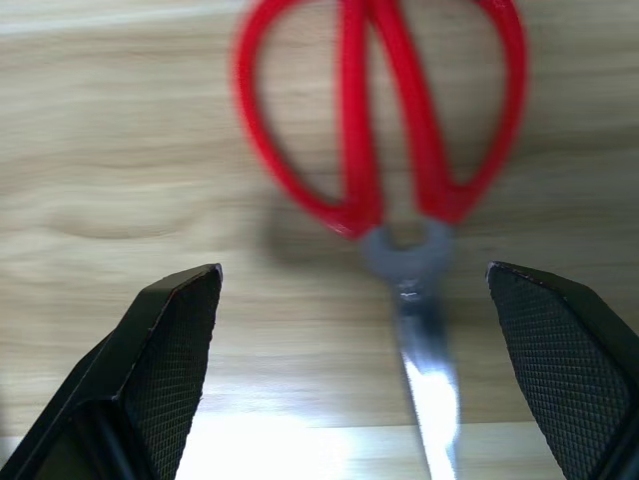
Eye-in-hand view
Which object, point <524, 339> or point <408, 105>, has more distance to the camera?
point <408, 105>

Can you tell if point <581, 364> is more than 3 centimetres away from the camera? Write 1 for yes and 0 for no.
1

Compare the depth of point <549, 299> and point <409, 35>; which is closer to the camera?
point <549, 299>

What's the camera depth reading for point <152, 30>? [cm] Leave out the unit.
13.8

